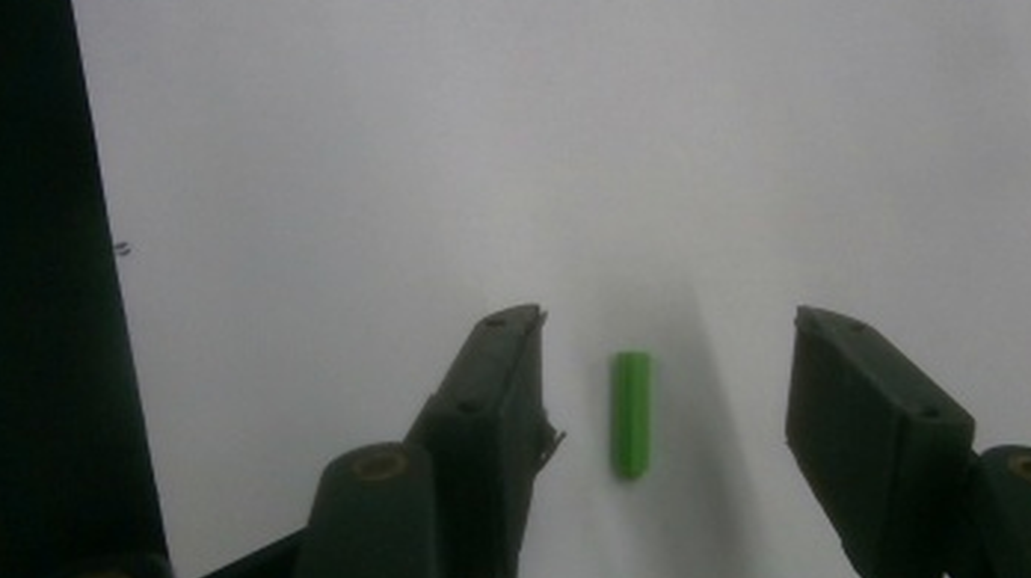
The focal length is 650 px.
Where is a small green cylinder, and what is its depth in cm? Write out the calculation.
Location: (629, 410)
Endpoints: (632, 354), (632, 475)
Apparent size = 475 - 354 = 121 px
Physical size ≈ 2.5 cm
Distance from the camera = focal length · physical size / apparent size = 650 · 2.5 / 121 = 13.4 cm
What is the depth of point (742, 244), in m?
0.140
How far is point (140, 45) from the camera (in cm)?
14.2
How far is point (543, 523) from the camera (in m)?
0.133
